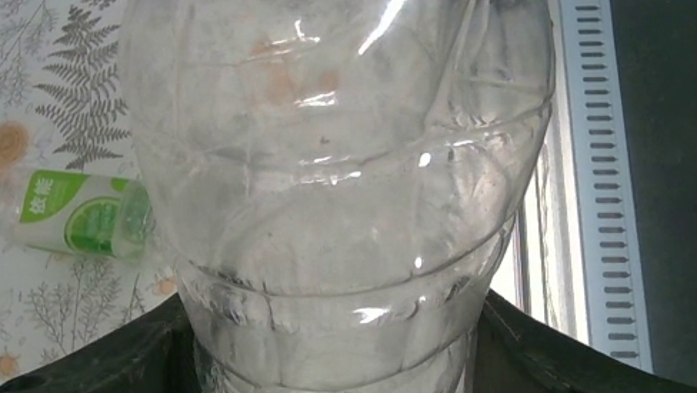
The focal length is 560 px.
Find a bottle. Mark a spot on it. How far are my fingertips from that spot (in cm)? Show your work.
Where the fingertips would meet: pixel (343, 280), depth ≈ 14.9 cm
Bottle: pixel (44, 209), depth ≈ 39.0 cm
Ahead = object depth - fingertip depth = 39.0 - 14.9 = 24.1 cm
Right of the fingertips ≈ -20.7 cm
Down from the fingertips ≈ -1.9 cm
Total distance = √(ahead² + right² + down²) = √(24.1² + (-20.7)² + (-1.9)²) = 31.8 cm
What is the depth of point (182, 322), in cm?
10.5
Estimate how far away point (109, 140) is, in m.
0.462
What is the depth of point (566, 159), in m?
0.427
